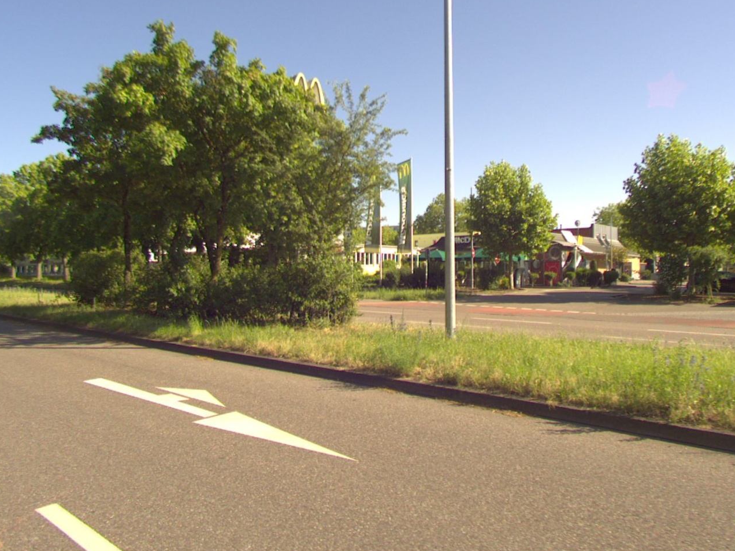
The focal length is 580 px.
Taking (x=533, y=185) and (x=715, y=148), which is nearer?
(x=715, y=148)

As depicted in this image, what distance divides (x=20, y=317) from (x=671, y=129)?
30.0 m

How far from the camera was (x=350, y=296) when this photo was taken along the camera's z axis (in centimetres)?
1155

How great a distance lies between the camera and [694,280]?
2916cm

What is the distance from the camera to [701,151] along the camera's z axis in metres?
27.8

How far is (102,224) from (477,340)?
5053cm

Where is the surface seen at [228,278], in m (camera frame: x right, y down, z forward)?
(-3.22, 0.06, 13.48)

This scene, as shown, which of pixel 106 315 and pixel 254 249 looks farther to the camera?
pixel 254 249

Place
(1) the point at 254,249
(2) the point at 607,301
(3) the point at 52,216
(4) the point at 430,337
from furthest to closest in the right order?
(3) the point at 52,216 > (1) the point at 254,249 > (2) the point at 607,301 > (4) the point at 430,337

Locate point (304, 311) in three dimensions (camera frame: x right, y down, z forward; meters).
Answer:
(-1.30, 0.72, 11.98)

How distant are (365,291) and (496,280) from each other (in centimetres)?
2555

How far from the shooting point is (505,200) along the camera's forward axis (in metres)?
34.0

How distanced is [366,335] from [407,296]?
21320 mm

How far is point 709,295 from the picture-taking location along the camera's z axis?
26.4m

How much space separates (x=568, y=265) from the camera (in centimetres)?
4289

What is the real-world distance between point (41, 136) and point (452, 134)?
11737 mm

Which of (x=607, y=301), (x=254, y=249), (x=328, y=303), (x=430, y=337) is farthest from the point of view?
(x=254, y=249)

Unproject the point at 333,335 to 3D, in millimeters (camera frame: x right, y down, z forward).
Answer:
(-558, 951, 9434)

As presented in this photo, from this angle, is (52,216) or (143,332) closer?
(143,332)

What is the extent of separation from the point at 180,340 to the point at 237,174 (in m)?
4.52

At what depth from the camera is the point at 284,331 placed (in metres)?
10.1

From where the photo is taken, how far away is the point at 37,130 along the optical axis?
1576 cm

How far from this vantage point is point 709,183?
26.8 m
